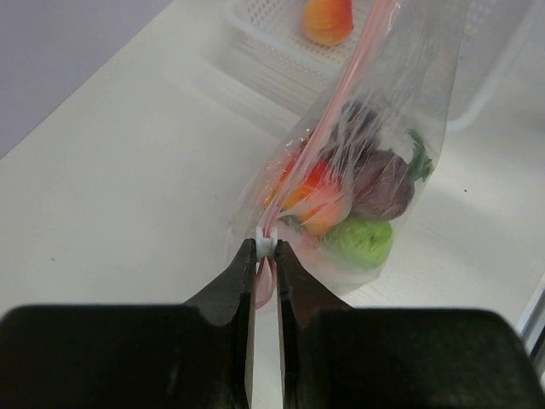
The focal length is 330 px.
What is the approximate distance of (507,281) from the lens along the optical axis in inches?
15.81

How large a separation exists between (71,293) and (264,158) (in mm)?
313

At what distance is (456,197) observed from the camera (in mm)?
438

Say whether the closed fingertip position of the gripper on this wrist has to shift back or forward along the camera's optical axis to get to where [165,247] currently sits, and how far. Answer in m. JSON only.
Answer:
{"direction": "forward", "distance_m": 0.293}

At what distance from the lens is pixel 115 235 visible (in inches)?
17.80

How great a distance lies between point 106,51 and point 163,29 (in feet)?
0.338

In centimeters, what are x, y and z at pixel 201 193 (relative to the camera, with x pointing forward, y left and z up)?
(46.3, 10.1, 1.9)

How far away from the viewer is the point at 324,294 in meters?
0.088

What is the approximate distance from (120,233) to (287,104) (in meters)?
0.303

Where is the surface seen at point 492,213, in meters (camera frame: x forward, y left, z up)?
(0.429, -0.286, -0.008)

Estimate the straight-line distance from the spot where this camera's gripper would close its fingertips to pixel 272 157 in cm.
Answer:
33.2

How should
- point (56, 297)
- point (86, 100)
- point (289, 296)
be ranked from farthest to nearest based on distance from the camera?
1. point (86, 100)
2. point (56, 297)
3. point (289, 296)

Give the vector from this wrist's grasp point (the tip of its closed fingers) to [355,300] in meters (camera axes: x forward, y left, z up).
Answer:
(0.255, -0.102, -0.094)

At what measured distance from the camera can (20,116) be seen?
487 mm

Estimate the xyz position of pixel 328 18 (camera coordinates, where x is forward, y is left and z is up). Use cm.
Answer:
(46.1, -7.6, 26.5)

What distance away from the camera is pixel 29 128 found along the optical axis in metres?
0.507

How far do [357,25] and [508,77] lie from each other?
24.3 cm

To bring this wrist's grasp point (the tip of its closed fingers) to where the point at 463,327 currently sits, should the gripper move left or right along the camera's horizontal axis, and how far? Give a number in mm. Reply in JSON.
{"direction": "right", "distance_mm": 21}

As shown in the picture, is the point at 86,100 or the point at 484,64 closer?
the point at 484,64

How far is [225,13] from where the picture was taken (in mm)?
428

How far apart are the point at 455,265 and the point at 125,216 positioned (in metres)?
0.439

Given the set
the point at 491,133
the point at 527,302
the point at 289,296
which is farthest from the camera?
the point at 491,133

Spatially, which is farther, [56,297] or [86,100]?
[86,100]

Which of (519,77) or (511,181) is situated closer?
(511,181)

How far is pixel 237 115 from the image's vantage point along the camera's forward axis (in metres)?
0.499

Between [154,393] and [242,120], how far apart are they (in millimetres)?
488

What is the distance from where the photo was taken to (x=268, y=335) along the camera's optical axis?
397mm
